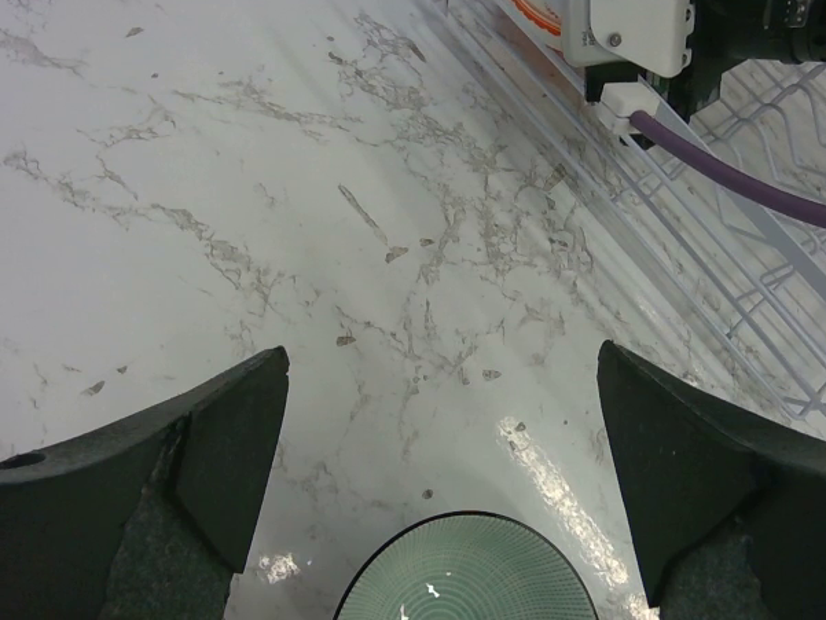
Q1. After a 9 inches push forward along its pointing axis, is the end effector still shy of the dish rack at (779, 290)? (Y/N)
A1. N

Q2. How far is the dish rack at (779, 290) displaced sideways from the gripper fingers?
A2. Best guess: 23 centimeters to the right.

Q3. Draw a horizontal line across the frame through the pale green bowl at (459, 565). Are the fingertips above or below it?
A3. The fingertips appear above the pale green bowl at (459, 565) in the frame.

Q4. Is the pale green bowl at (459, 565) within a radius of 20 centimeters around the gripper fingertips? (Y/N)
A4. Y

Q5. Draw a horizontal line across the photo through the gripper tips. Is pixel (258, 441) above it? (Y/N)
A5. N.

